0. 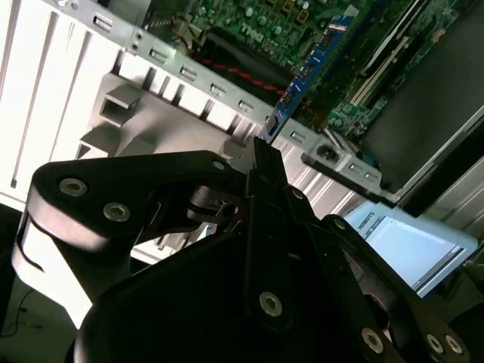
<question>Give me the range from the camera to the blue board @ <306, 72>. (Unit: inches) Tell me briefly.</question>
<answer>Somewhere near 6.6 inches.</answer>
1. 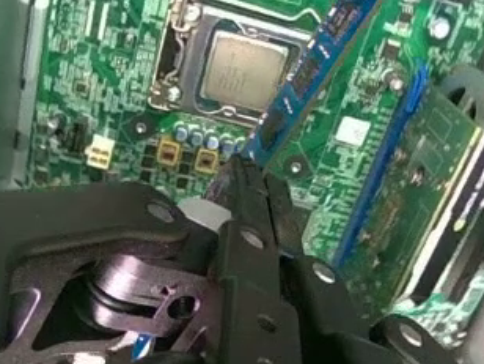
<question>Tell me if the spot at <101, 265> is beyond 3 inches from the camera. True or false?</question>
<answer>true</answer>
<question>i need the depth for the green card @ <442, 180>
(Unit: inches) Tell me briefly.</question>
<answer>9.1 inches.</answer>
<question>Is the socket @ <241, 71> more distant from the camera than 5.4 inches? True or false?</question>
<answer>true</answer>
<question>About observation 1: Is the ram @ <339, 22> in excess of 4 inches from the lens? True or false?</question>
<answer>true</answer>
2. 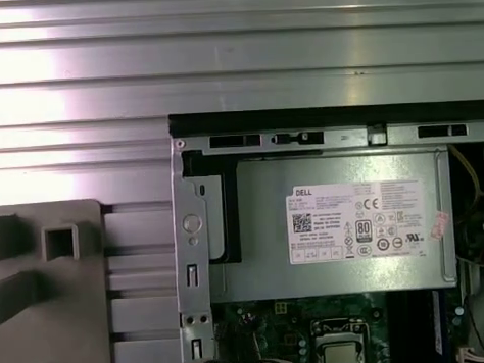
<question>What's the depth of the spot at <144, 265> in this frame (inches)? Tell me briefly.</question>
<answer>About 14.5 inches.</answer>
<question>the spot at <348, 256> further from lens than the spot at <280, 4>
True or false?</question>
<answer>false</answer>
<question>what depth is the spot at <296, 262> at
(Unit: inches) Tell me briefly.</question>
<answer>About 8.8 inches from the camera.</answer>
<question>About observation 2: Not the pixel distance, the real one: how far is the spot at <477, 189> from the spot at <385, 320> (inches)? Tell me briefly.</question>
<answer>Approximately 5.5 inches.</answer>
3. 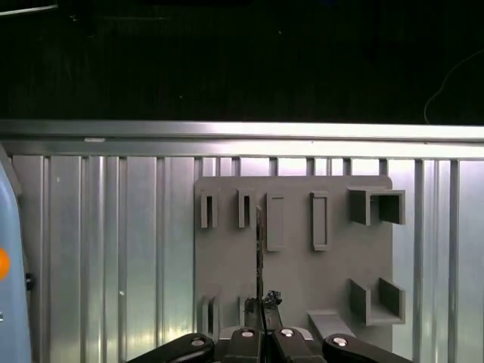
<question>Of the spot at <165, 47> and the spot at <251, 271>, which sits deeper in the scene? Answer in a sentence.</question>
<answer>The spot at <165, 47> lies farther out.</answer>
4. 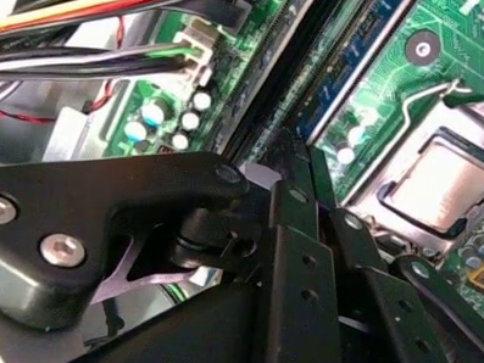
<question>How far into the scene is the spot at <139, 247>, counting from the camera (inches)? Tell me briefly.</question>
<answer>Around 4.2 inches.</answer>
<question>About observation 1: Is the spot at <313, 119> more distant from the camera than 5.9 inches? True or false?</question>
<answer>true</answer>
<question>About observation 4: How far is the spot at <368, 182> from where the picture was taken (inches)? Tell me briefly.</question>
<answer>Looks like 7.3 inches.</answer>
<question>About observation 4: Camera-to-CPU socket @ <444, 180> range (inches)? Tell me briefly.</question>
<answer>7.0 inches from the camera.</answer>
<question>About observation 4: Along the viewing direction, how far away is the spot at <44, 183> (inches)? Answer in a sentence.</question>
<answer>The camera is 3.4 inches from the spot at <44, 183>.</answer>
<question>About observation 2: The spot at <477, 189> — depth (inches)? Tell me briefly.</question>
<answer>12.5 inches or so.</answer>
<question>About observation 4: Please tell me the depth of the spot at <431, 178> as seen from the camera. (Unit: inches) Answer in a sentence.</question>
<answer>I'd estimate 7.0 inches.</answer>
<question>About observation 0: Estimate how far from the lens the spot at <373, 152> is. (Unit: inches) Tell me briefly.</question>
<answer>Estimated at 13.2 inches.</answer>
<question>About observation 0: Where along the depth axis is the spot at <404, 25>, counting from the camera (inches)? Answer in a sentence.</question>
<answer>I'd say 10.2 inches.</answer>
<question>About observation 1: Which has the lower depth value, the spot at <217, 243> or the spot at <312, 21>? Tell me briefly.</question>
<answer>The spot at <217, 243>, I think.</answer>
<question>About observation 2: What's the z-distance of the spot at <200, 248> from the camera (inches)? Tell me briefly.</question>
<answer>Close to 8.1 inches.</answer>
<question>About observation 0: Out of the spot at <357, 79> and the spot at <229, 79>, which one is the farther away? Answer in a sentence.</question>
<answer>The spot at <357, 79> is farther.</answer>
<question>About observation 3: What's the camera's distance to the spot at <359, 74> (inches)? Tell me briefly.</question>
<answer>44.3 inches or so.</answer>
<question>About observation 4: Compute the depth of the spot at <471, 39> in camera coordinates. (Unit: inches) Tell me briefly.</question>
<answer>Roughly 6.3 inches from the viewpoint.</answer>
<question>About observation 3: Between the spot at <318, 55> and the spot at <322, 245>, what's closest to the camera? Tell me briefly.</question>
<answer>The spot at <322, 245>.</answer>
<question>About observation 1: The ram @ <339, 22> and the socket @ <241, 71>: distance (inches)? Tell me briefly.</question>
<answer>~3.4 inches</answer>
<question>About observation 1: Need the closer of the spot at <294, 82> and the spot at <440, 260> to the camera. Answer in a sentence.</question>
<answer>The closer one is the spot at <294, 82>.</answer>
